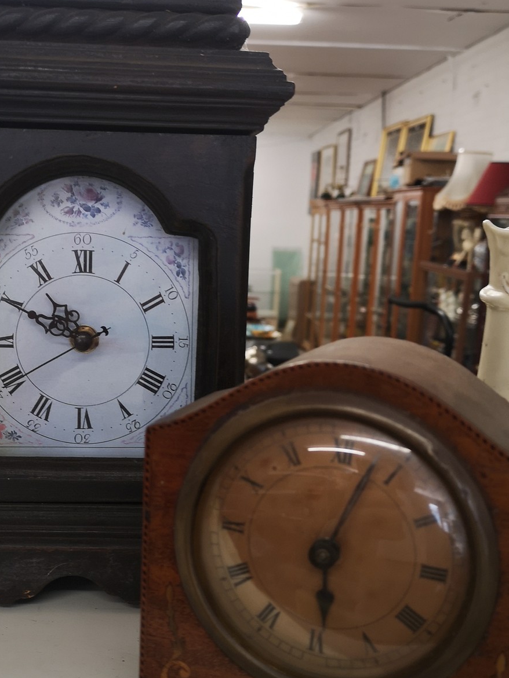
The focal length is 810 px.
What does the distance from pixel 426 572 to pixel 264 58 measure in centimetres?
46

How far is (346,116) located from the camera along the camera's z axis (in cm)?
929

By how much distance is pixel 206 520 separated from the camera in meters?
0.54

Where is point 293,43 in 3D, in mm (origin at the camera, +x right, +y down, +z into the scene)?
(259, -2030, 5736)

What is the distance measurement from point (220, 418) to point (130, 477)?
0.27 m

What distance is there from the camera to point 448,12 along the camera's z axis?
471 centimetres

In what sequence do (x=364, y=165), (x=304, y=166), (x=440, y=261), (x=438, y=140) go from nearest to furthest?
(x=440, y=261) → (x=438, y=140) → (x=364, y=165) → (x=304, y=166)

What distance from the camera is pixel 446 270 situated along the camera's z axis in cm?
411

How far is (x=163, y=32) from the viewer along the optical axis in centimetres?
72

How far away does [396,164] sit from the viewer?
6.39m

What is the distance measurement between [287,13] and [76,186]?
457 cm

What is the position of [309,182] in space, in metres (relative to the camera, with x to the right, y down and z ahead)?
(0.77, -2.25, 11.94)

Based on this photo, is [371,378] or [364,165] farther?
[364,165]

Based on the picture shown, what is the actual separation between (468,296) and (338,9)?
2.09 m

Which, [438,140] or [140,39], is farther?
[438,140]

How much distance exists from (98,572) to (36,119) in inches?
16.8

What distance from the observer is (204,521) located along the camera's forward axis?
543mm

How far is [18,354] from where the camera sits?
777 millimetres

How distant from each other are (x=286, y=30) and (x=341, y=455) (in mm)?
5318

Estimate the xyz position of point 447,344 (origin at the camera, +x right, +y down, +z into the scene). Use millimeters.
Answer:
(482, 17, 2086)

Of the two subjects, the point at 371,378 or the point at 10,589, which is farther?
the point at 10,589

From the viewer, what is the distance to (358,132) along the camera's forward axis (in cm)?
867

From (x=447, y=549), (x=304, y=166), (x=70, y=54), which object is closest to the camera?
(x=447, y=549)
